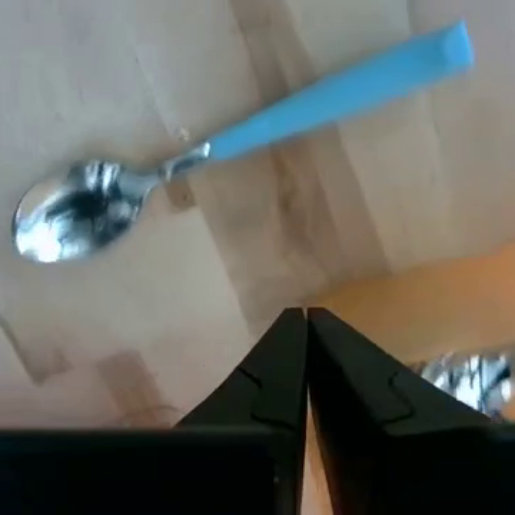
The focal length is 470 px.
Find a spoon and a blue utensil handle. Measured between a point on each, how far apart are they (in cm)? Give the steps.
Spoon: pixel (77, 212), depth ≈ 15.9 cm
Blue utensil handle: pixel (434, 56), depth ≈ 14.4 cm
Difference in the image plane ≈ 12.6 cm
Depth difference = 15.9 - 14.4 = 1.5 cm
Distance = √(difference in the image plane² + depth difference²) = √(12.6² + 1.5²) = 12.7 cm
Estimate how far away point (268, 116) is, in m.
0.15
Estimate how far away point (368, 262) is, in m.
0.18
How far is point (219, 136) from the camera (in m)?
0.16
